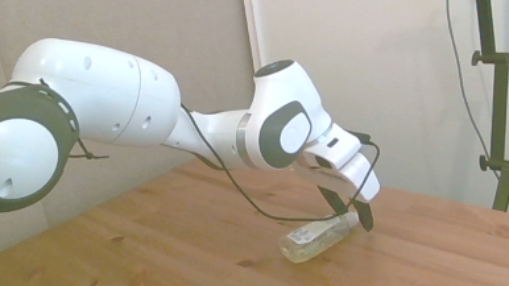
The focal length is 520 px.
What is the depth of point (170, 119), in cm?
60.9
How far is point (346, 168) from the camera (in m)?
0.81
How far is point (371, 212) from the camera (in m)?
0.91
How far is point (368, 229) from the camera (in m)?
0.91
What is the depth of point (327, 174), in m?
0.88
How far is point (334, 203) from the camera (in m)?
0.96
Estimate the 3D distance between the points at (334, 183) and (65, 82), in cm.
49.8
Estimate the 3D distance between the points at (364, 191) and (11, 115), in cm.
53.8
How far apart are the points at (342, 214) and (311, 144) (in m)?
0.21
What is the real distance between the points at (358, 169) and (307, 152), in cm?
8.4
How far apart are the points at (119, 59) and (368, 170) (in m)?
0.43
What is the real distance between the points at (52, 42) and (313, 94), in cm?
40.5
